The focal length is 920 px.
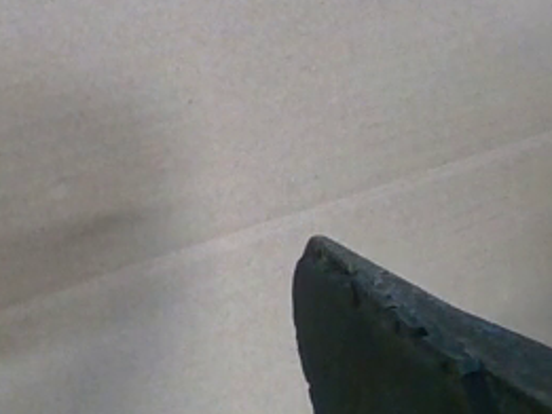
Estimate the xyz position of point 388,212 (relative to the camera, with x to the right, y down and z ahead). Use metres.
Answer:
(0.023, 0.001, 0.214)

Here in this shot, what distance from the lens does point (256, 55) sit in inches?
7.18

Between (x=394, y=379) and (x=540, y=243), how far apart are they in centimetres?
14.0

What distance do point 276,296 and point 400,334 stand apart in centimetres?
9.0

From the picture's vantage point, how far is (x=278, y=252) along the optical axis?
0.20 metres

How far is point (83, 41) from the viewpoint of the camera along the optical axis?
15.9 cm

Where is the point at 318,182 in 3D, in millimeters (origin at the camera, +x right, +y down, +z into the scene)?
(8, -5, 200)

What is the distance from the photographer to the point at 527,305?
0.25 meters

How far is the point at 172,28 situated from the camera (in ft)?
0.56

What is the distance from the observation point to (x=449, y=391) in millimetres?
101

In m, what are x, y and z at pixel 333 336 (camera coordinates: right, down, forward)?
(0.007, 0.018, 0.137)

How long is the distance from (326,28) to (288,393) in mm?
80

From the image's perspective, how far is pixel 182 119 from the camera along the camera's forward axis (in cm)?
17.6

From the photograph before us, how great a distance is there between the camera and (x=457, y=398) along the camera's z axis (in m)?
0.10

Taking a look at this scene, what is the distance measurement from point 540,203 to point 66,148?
0.13 m

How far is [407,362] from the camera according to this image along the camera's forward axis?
11.1cm
